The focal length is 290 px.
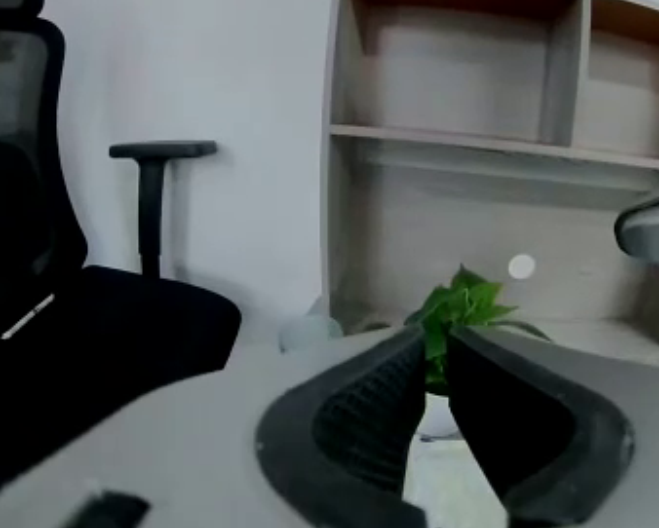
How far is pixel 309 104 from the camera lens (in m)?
0.462

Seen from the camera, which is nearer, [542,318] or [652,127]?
[652,127]

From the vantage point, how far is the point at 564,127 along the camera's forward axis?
25.4 cm

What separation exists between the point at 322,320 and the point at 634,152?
0.566 metres

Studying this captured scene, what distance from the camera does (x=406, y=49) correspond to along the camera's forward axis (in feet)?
1.206

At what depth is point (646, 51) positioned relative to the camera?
0.666 feet

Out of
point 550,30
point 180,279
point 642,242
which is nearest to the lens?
point 642,242

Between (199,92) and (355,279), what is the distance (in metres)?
0.475

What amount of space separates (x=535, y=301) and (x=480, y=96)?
0.392 metres

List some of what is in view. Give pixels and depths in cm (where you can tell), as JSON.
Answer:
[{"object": "desk", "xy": [238, 505]}, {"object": "pack", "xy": [463, 493]}, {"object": "plant", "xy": [463, 306], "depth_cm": 31.2}]

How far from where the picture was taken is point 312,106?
46.1cm

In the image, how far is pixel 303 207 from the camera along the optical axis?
549mm

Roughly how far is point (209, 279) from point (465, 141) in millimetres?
633

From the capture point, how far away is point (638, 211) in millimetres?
97

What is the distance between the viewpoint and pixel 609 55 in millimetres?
238

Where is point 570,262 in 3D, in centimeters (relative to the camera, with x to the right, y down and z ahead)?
(41.6, 2.0, 41.5)

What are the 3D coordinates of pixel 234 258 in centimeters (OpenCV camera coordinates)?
(-20.0, -0.8, 66.2)

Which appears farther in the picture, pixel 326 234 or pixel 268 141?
pixel 268 141
